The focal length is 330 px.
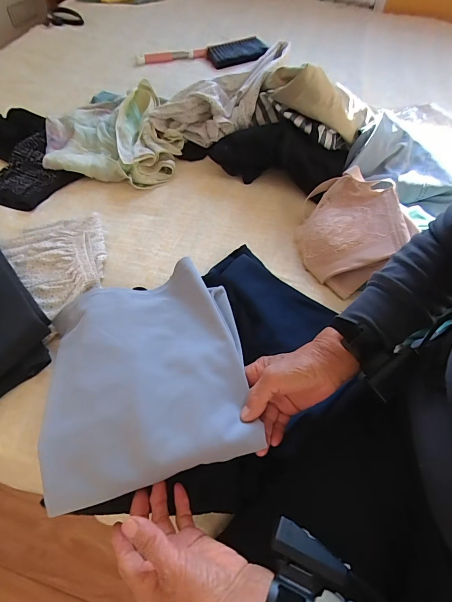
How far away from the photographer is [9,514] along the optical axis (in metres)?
0.780

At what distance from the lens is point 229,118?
72.3 cm

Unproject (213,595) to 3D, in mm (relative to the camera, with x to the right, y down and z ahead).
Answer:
(-11, 246, 277)

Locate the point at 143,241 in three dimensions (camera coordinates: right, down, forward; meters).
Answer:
(-0.158, -0.115, 0.640)

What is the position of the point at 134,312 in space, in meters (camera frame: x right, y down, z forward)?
(-0.134, 0.017, 0.488)

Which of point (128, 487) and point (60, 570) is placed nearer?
point (128, 487)

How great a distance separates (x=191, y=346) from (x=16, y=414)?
26.0 centimetres

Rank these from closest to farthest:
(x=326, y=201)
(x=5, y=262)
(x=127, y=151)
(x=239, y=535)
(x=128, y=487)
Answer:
(x=128, y=487) → (x=239, y=535) → (x=5, y=262) → (x=326, y=201) → (x=127, y=151)

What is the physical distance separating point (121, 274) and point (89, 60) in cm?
73.8

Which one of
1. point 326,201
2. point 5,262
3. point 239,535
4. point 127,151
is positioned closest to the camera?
point 239,535

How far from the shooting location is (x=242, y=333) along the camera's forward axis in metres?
0.515

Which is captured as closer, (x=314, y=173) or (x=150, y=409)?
(x=150, y=409)

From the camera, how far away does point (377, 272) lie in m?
0.407

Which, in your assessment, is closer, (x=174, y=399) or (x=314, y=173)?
(x=174, y=399)

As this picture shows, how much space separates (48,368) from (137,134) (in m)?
0.558

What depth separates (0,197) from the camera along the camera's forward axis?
65.8cm

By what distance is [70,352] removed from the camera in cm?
44.6

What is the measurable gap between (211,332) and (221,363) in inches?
2.02

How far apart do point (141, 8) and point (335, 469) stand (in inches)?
53.48

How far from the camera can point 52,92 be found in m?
0.879

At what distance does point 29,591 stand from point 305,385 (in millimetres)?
814

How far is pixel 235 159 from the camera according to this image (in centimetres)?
71.4

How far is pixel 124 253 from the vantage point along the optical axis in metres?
0.621
